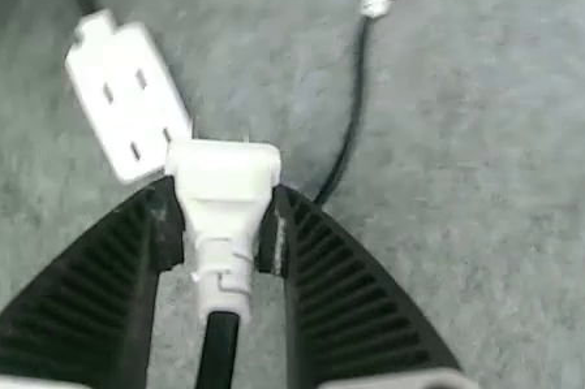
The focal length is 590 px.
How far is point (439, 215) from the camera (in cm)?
26.5
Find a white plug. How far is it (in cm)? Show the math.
Location: (132, 102)
Opposite edges: (85, 110), (166, 72)
Size in the image = √((166 - 85)² + (110 - 72)²) = 89 px
Actual size ≈ 3.0 cm
Distance = focal length × actual size / size in the image = 590 × 3.0 / 89 = 19.9 cm
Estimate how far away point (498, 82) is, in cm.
26.7
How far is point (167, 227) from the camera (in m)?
0.118
